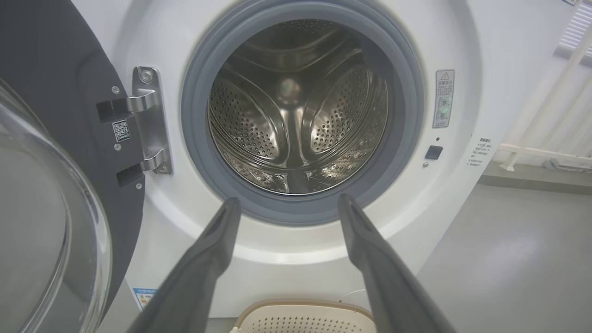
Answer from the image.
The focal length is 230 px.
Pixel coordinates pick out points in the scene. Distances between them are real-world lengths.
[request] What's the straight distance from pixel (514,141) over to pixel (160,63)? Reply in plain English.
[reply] The distance of pixel (514,141) from pixel (160,63) is about 67.2 in.
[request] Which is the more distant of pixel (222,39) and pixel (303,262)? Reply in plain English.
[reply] Of pixel (222,39) and pixel (303,262), the camera is farther from pixel (303,262).
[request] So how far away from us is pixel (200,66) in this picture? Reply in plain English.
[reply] Along the camera's viewing axis, pixel (200,66) is 9.8 in out.
